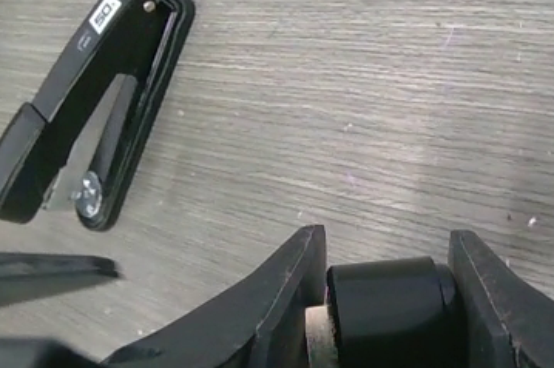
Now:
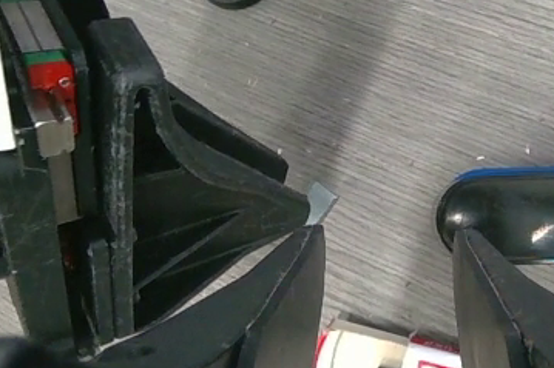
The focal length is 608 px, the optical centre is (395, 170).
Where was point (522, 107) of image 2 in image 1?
hidden
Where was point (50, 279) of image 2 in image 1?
out of view
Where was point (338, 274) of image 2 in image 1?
out of view
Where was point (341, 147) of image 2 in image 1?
hidden
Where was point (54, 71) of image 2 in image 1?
out of view
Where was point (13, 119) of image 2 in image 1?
out of view
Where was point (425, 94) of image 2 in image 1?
[204, 278]
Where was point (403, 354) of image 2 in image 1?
out of view
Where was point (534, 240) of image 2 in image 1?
out of view
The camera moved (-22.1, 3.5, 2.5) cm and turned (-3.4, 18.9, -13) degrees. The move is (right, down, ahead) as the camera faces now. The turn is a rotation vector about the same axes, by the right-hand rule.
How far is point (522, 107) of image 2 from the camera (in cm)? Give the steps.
In image 1: hidden, so can't triangulate
Depth by eye ≈ 23.8 cm
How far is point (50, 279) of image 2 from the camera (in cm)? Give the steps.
In image 1: out of view, so can't triangulate
Depth by eye ≈ 14.2 cm
